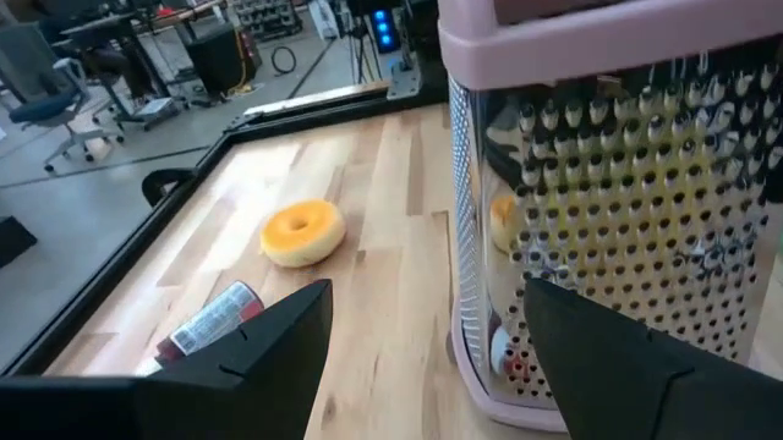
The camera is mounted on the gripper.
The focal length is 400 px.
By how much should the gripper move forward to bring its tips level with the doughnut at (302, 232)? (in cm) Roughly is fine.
25 cm.
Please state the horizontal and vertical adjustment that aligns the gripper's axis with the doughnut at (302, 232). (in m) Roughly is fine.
0.10 m left / 0.08 m down.
